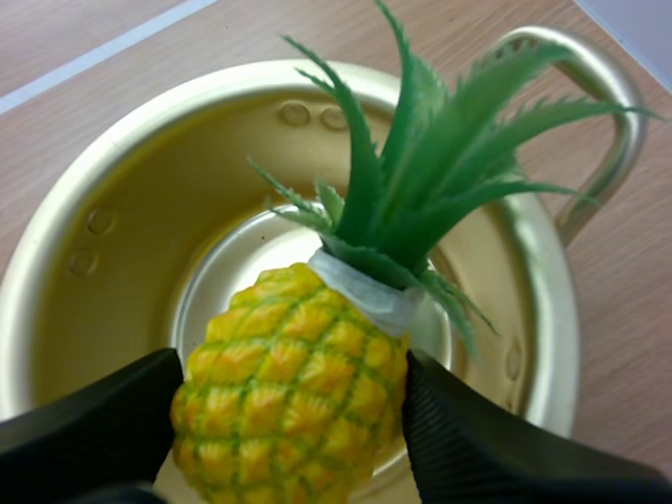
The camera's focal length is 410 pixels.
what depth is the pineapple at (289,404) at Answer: The pineapple at (289,404) is at a depth of 81 millimetres.
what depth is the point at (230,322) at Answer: The point at (230,322) is at a depth of 93 millimetres.
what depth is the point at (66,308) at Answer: The point at (66,308) is at a depth of 133 millimetres.
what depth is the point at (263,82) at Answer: The point at (263,82) is at a depth of 134 millimetres.
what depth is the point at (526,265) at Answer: The point at (526,265) is at a depth of 99 millimetres.
